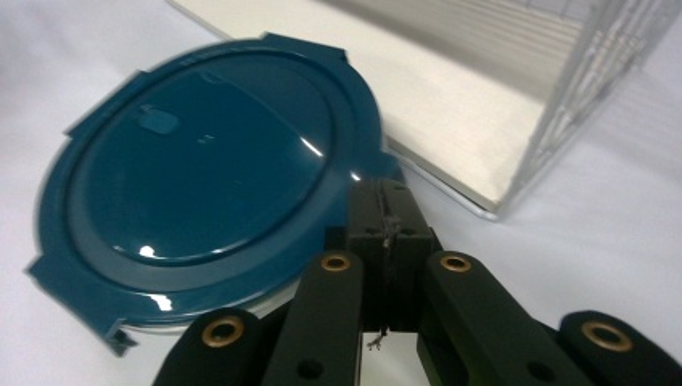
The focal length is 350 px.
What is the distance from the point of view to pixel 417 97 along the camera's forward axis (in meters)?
0.22

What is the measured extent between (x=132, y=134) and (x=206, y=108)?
3.6 cm

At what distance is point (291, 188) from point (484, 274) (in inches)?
2.59

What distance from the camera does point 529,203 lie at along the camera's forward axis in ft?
0.60

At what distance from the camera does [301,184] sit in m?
0.11

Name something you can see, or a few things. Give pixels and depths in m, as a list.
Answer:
- dark teal clip lid [208,185]: 0.126 m

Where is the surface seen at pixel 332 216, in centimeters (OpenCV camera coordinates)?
(-0.2, 0.7, 10.4)

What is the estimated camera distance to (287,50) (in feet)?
0.56

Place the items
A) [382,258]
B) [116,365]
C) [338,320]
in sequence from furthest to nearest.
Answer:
[116,365]
[382,258]
[338,320]

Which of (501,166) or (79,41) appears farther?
(79,41)

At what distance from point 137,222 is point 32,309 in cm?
13.4

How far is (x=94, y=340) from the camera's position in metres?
0.18

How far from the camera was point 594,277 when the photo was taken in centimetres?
15.8

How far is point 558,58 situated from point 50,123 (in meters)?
0.38

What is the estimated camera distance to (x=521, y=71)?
21.6 centimetres

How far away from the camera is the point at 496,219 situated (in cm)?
17.9

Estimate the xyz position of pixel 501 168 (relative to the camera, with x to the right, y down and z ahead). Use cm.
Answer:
(8.4, -1.3, 18.1)

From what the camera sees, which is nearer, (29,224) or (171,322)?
(171,322)
